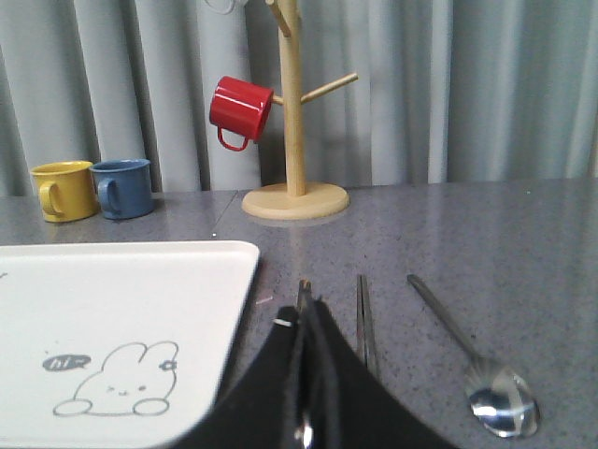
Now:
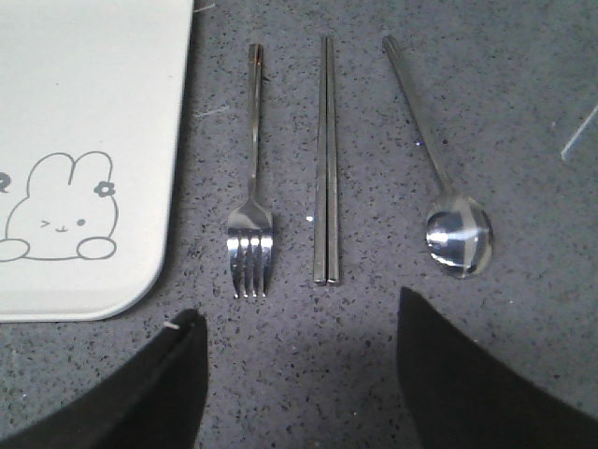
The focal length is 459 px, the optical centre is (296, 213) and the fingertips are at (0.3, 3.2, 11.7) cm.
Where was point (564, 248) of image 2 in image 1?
out of view
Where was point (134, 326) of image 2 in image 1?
out of view
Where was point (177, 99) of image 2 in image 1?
[239, 311]
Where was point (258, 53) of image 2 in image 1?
[306, 285]
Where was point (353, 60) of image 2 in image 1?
[384, 288]
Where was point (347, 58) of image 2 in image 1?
[378, 287]
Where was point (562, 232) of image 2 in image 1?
out of view
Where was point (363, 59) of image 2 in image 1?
[392, 287]
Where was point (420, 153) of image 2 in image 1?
[451, 344]
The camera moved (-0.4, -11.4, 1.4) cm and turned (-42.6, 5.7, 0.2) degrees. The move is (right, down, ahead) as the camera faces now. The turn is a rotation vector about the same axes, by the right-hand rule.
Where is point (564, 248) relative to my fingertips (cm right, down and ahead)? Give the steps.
Match in image 1: out of view, so can't triangulate
Depth by eye ≈ 25.6 cm
Right of the camera ≈ 14.8 cm
Down from the camera ≈ 1.9 cm
Offset = (right, down, depth) − fingertips = (14.8, 1.9, 25.6) − (0.3, 3.2, 11.7) = (14.5, -1.3, 13.9) cm
Between the fingers? no
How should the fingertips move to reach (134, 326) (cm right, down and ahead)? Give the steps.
Match in image 1: out of view, so can't triangulate
Depth by eye ≈ 23.2 cm
Right of the camera = (x − centre x) × depth / focal length = (134 − 296) × 23.2 / 459 = -8.2 cm
Down from the camera = (y − centre y) × depth / focal length = (326 − 213) × 23.2 / 459 = 5.7 cm
Offset = (right, down, depth) − fingertips = (-8.2, 5.7, 23.2) − (0.3, 3.2, 11.7) = (-8.5, 2.5, 11.5) cm
Between the fingers? no
